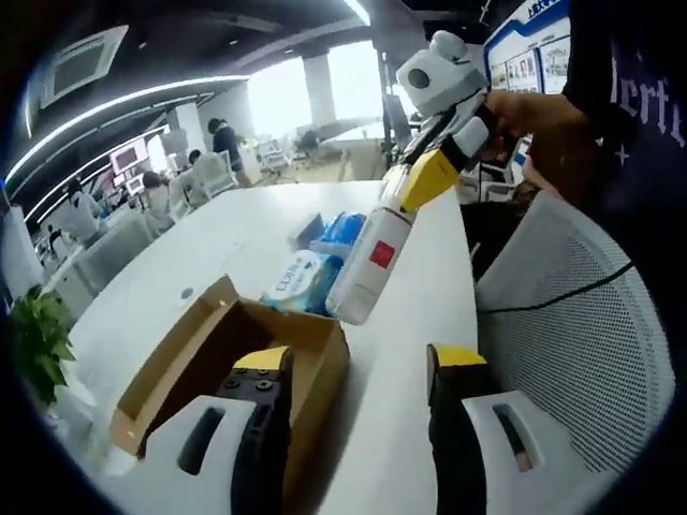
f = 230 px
depth of the open brown cardboard shoe box near (220, 343)
[A] 23.9cm [B] 49.6cm [C] 102.9cm
[A] 23.9cm

At what distance from the camera does the red label near (382, 254) appear?
[A] 31.8cm [B] 15.1cm
[B] 15.1cm

From where this photo was taken, how far away is the white table near (247, 220)?
[A] 145.2cm [B] 292.9cm [C] 72.0cm
[C] 72.0cm

Tell me the depth offset from the point at (316, 293) to the point at (265, 104).
[A] 1463.7cm [B] 419.0cm [C] 224.2cm [D] 783.2cm
[B] 419.0cm

